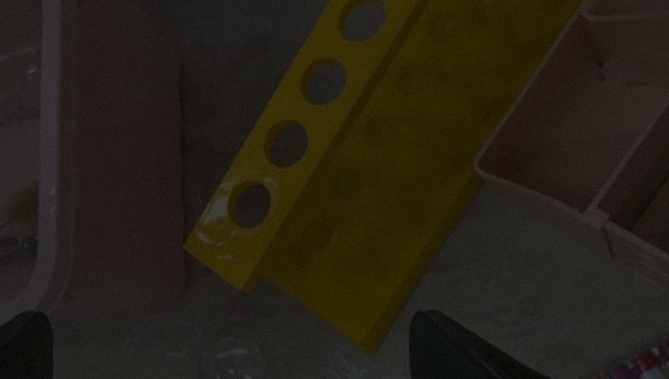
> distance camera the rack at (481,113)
388 mm.
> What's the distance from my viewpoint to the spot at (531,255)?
384 mm.
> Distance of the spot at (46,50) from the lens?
338 mm.
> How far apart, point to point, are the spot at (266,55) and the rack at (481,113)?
145 mm.
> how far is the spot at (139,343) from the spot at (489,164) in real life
235 mm.
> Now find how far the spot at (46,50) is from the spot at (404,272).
203 mm.
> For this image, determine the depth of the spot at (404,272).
389 mm.
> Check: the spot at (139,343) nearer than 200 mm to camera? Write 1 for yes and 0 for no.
0
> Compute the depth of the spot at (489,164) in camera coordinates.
368 mm.
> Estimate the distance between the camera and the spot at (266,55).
467 mm.
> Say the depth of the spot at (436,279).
397 mm.
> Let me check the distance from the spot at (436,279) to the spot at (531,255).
48 mm.
